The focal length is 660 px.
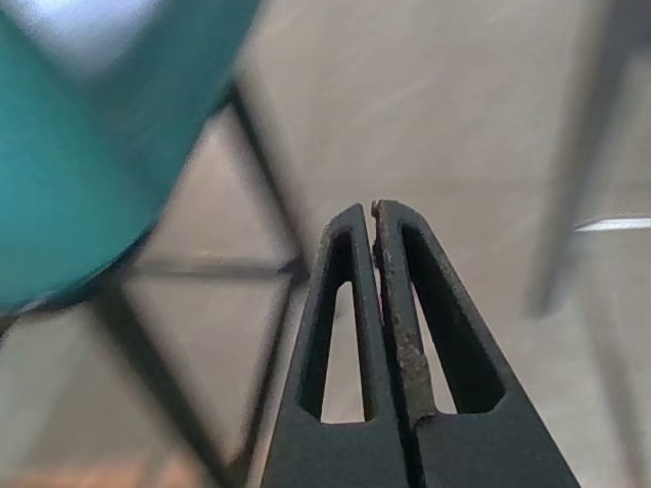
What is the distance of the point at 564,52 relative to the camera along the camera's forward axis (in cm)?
136.9

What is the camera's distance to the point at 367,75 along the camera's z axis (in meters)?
1.395

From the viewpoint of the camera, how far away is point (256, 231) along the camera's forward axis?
113.4 centimetres

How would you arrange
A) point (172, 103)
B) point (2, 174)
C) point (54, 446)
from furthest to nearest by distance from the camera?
point (54, 446), point (172, 103), point (2, 174)

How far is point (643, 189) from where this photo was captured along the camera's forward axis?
1.091m

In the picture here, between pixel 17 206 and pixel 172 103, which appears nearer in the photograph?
pixel 17 206

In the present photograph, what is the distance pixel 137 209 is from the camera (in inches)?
14.85

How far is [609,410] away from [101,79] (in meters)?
0.752

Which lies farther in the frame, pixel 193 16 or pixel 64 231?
pixel 193 16

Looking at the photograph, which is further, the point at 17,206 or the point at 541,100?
the point at 541,100

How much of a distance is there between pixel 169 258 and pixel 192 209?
117 mm

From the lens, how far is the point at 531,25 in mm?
1446

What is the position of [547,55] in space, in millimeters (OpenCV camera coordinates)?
(461, -391, 1366)

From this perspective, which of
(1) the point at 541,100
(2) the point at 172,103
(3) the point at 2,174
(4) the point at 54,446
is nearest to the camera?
(3) the point at 2,174

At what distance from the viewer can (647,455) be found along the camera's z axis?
80.6 centimetres

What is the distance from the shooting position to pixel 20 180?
0.973 feet

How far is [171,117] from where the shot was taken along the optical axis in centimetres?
40.3

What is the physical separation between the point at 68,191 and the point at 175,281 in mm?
768

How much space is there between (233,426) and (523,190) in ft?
2.025

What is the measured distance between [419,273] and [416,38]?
1438mm

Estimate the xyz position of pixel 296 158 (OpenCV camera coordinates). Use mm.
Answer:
(-53, -159, 1243)

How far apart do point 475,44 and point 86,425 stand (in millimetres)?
1077

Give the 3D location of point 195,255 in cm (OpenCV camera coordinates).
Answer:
(-21.8, 2.1, 110.8)
